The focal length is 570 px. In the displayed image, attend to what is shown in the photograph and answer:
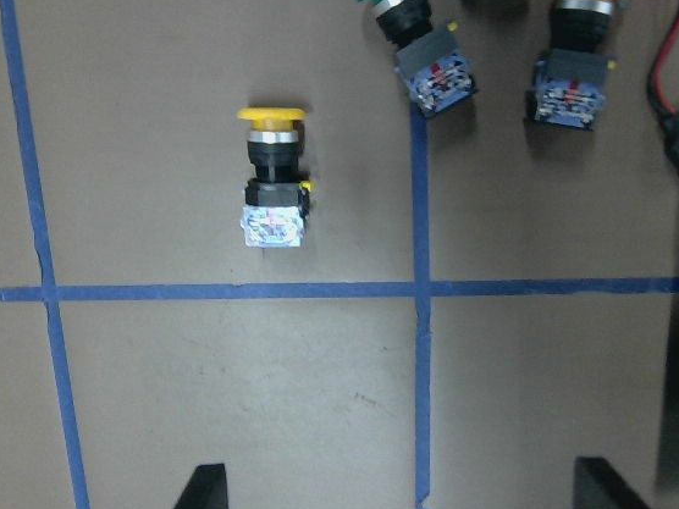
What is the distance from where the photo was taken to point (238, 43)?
334 millimetres

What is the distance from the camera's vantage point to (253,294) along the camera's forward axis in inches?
14.39

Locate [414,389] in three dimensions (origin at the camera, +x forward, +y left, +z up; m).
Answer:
(0.373, -0.050, -0.090)

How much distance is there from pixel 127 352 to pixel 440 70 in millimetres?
264

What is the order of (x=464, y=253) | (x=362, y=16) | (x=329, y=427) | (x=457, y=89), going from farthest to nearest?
(x=329, y=427), (x=464, y=253), (x=362, y=16), (x=457, y=89)

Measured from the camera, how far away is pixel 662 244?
0.345 m

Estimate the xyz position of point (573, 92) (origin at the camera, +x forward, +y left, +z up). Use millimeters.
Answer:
(302, -125, 87)

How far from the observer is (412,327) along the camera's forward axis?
1.196ft

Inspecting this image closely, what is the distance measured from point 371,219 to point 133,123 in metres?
0.155

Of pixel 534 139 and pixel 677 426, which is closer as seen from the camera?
pixel 534 139

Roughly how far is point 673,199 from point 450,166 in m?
0.137

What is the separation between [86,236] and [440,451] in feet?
0.893

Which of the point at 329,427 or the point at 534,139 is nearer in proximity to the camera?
the point at 534,139

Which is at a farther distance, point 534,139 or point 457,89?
point 534,139

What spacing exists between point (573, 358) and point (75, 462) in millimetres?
348

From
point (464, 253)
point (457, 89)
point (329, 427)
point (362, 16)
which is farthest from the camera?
point (329, 427)

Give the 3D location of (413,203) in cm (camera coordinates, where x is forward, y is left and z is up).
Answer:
(34.8, -4.5, 3.1)

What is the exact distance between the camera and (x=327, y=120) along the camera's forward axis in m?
0.341

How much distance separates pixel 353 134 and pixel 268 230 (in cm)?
7.7

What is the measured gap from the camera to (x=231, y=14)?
0.331 metres

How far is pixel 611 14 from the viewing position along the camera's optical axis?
0.295 m

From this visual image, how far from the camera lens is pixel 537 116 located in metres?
0.308

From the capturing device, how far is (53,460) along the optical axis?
0.398 metres
